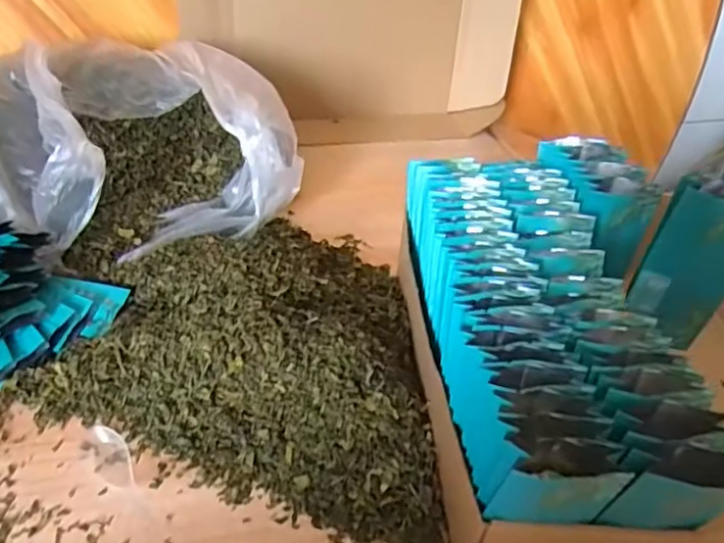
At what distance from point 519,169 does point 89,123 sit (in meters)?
0.457

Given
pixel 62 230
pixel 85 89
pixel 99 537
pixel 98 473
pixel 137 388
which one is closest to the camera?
pixel 99 537

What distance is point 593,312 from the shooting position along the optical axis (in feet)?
1.317

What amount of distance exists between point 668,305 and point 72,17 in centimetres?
76.0

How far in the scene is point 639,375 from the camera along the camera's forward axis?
35.1 cm

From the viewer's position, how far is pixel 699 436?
1.031 feet

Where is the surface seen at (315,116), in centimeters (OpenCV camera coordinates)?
(-7.8, -22.8, 92.1)

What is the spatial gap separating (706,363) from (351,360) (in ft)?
1.016

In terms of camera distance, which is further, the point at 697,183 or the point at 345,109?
the point at 345,109

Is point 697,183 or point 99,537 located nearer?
point 99,537

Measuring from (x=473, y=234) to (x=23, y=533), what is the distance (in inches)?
14.55

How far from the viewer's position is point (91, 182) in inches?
20.93

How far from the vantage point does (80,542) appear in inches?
13.89

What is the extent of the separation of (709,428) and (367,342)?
0.694ft

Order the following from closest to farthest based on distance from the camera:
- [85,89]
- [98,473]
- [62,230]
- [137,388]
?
[98,473] < [137,388] < [62,230] < [85,89]

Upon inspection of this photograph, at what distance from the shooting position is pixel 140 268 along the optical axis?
21.30 inches

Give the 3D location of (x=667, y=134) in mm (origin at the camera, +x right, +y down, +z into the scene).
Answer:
(475, -213, 1106)

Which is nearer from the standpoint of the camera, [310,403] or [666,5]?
[310,403]

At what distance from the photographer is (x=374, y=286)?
22.65 inches

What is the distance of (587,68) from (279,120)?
571mm

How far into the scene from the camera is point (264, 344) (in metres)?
0.428

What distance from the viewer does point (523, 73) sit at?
99.4cm

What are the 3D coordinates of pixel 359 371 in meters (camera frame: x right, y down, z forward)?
(-0.005, 0.072, 0.424)
